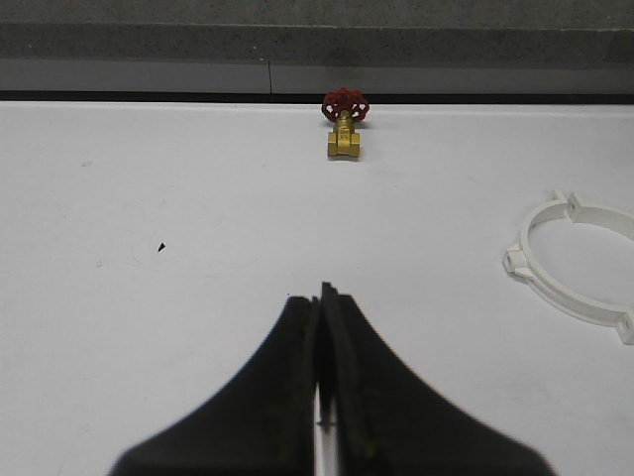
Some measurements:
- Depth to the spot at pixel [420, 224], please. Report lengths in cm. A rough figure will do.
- 45 cm.
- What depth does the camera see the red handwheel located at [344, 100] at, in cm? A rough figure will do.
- 52 cm.
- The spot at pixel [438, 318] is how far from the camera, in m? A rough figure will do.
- 0.38 m.
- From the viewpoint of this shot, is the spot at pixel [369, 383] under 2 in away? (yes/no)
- No.
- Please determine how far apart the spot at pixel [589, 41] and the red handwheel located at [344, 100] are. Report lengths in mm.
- 263 mm.
